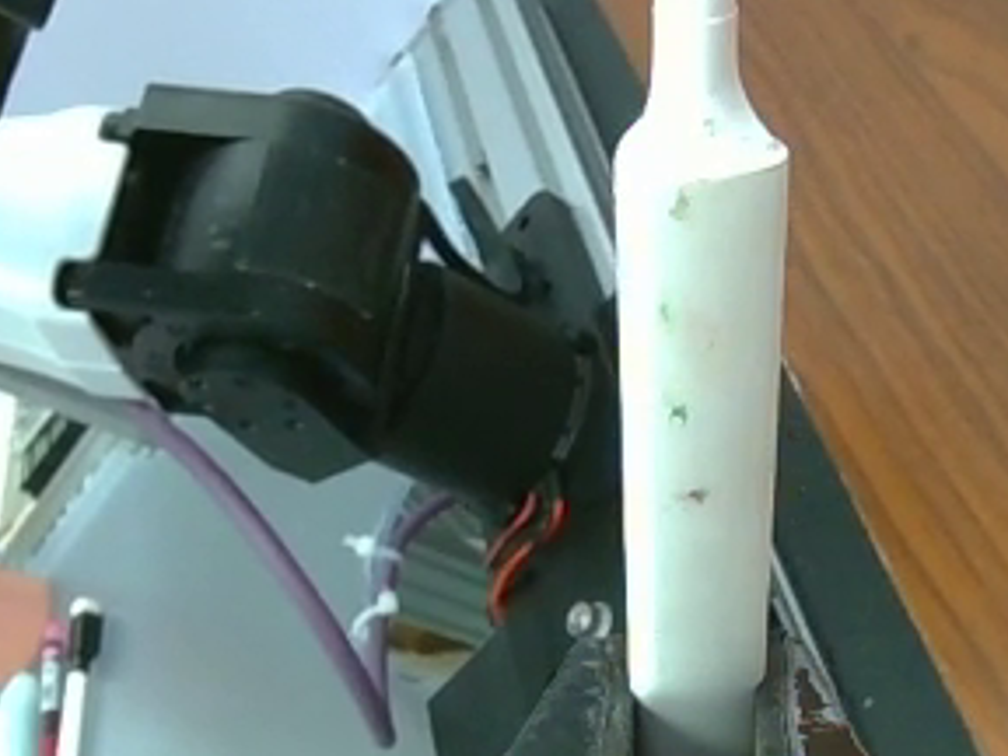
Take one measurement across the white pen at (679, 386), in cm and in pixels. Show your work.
Real size ~ 1.3 cm
Opposite edges: (621, 386), (778, 386)
Apparent size = 778 - 621 = 157 px
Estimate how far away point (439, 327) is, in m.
0.39
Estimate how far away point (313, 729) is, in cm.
49.5
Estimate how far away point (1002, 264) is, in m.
0.34
